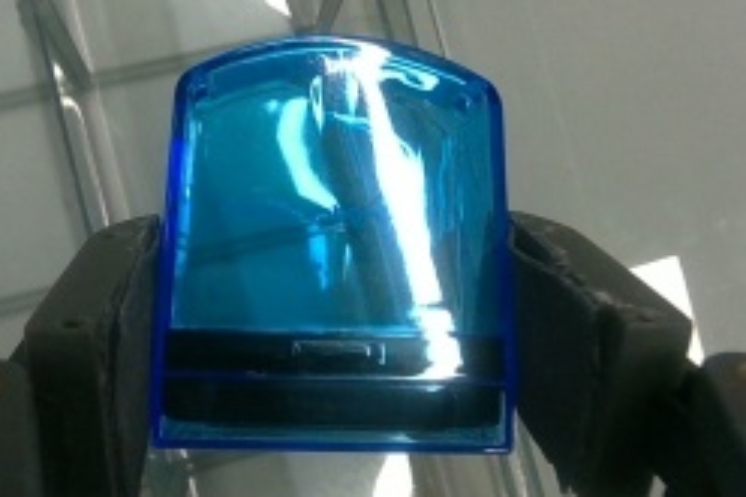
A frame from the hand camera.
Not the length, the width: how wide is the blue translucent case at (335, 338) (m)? 0.047
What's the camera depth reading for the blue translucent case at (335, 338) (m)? 0.089
